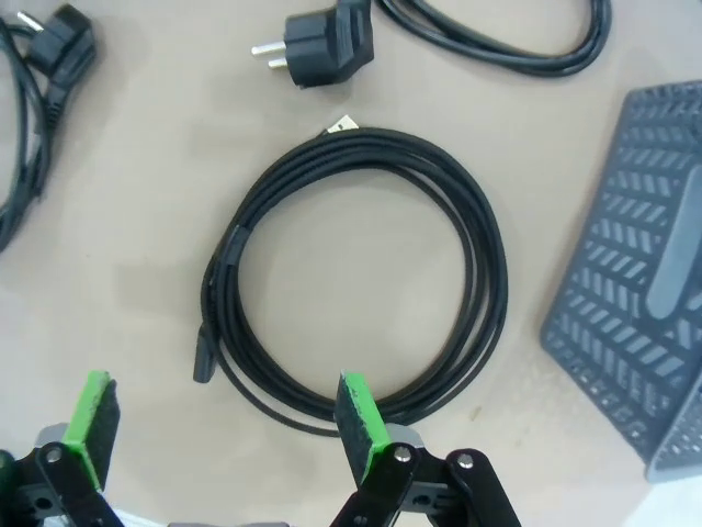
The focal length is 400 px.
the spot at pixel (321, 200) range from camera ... 21 cm.
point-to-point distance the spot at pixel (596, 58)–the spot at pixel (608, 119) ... 3 cm.
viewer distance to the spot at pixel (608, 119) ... 16 cm.
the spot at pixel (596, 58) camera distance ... 15 cm.
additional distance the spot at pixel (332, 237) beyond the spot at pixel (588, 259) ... 5 cm.
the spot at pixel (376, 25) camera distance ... 18 cm.
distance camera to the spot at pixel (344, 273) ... 22 cm.
